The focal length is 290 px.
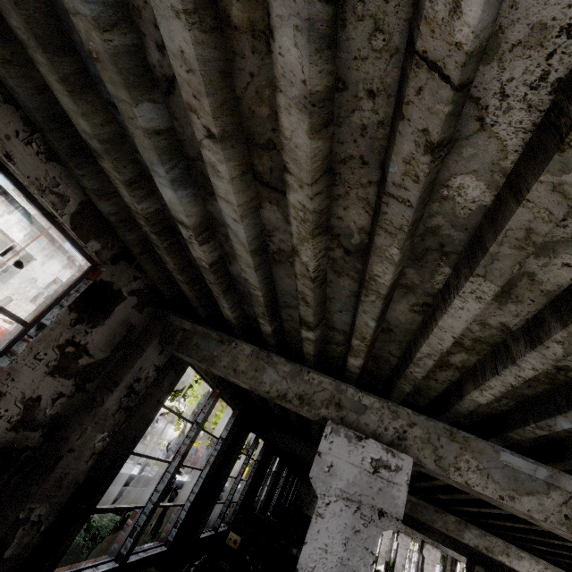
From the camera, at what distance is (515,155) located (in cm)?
116

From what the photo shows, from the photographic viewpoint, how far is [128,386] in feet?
11.5

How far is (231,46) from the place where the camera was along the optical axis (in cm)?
130

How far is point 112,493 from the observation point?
746 cm

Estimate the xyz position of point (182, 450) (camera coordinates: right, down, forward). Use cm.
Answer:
(-210, 336, 582)

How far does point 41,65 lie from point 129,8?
28.8 inches

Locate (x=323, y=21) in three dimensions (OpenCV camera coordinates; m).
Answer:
(0.14, -0.95, 1.03)

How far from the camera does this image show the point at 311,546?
7.71ft

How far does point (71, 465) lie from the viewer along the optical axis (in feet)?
10.0

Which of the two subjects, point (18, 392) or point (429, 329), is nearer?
point (429, 329)

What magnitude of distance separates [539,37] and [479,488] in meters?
3.24

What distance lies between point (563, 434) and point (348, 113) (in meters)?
3.38

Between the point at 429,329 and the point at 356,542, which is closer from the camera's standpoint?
the point at 429,329

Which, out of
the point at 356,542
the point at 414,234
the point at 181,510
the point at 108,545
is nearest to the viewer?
the point at 414,234

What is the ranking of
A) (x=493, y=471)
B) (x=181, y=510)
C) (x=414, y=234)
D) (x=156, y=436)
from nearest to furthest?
(x=414, y=234) → (x=493, y=471) → (x=181, y=510) → (x=156, y=436)

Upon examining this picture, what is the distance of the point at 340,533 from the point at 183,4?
138 inches

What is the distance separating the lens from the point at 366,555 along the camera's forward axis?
229 cm

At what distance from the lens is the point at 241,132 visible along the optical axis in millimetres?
1604

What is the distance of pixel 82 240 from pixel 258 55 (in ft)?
7.82

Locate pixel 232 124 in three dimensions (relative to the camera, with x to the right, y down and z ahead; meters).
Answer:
(-0.29, -0.87, 1.54)

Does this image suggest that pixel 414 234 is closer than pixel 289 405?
Yes

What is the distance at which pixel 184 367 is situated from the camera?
194 inches

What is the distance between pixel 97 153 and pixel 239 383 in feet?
8.86
